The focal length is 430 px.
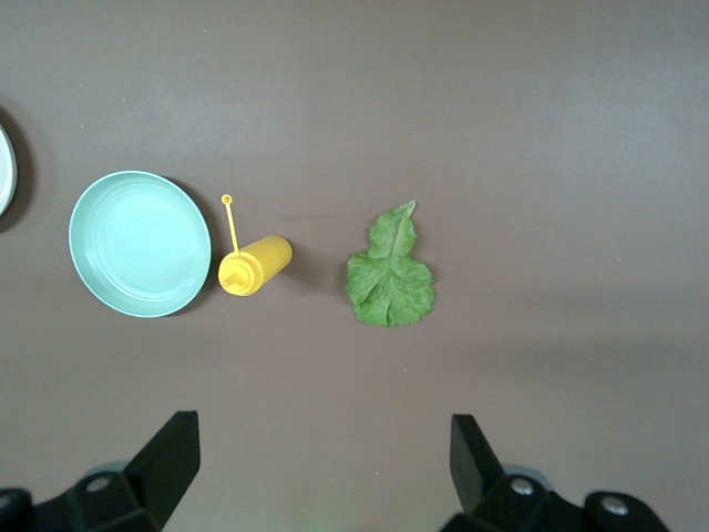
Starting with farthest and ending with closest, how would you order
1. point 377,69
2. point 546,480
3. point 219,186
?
point 546,480, point 219,186, point 377,69

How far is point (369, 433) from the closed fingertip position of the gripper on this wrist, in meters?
0.50

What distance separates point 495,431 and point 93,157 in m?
0.68

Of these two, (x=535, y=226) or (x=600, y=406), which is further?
(x=600, y=406)

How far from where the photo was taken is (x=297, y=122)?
1.794ft

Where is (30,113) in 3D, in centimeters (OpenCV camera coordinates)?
(-44.1, -20.8, 57.3)

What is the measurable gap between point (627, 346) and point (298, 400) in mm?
459

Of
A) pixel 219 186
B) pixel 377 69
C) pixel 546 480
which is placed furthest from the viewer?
pixel 546 480

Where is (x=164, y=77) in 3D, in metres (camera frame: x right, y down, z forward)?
(-0.249, -0.247, 0.549)

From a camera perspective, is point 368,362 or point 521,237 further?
point 368,362

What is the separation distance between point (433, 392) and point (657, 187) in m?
0.39

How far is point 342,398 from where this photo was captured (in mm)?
617

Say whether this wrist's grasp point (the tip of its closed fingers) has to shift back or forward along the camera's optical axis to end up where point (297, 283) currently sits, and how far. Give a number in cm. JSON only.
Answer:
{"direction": "forward", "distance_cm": 42.5}

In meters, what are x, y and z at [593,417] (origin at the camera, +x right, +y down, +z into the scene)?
(0.329, 0.208, 0.592)

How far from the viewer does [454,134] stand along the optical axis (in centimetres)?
53.4

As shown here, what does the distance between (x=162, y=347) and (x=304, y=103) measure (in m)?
0.40

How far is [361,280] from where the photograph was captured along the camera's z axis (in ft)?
1.86

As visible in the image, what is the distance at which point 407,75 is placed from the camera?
20.68 inches

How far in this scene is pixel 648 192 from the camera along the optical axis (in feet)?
1.74

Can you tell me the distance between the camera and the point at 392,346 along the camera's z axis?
0.60 meters

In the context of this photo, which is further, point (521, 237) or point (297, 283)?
point (297, 283)

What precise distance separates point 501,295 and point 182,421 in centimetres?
49.8

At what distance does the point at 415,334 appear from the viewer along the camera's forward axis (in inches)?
23.22

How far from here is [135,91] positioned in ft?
1.82

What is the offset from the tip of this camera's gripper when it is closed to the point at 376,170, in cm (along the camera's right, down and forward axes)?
(3.5, -18.5, 38.7)

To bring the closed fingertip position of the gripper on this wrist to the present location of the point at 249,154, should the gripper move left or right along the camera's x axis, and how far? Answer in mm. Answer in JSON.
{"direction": "left", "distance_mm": 130}

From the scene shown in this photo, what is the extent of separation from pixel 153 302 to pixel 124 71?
0.31 metres
